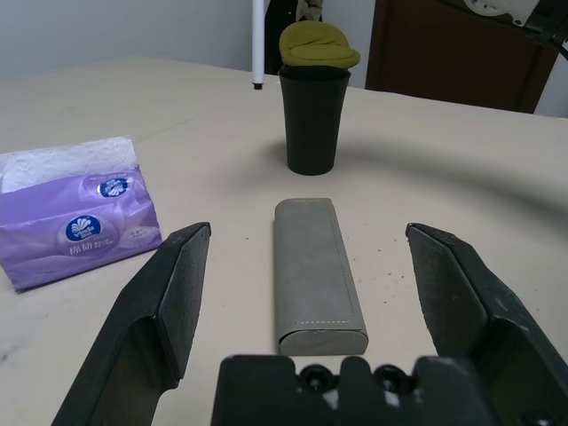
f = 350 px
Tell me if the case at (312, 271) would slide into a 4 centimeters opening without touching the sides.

No.

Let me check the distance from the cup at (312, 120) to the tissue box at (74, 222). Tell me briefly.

Approximately 25.5 centimeters.

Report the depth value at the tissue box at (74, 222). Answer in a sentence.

That's 26.9 centimeters.

